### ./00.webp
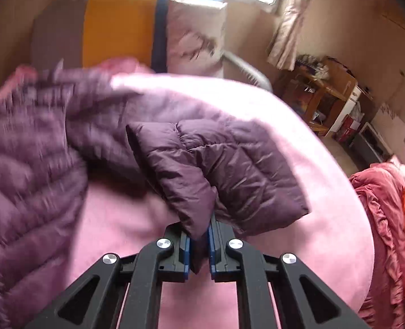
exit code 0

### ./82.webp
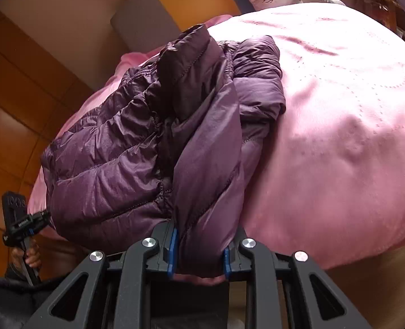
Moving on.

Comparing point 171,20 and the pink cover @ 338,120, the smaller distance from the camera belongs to the pink cover @ 338,120.
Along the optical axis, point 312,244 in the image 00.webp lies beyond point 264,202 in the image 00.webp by 24 mm.
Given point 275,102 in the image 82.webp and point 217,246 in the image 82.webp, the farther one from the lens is point 275,102 in the image 82.webp.
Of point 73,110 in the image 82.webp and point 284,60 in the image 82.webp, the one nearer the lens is point 284,60 in the image 82.webp.
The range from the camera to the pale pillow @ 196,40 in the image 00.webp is 668 mm.
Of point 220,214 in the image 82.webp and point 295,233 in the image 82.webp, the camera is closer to point 220,214 in the image 82.webp.
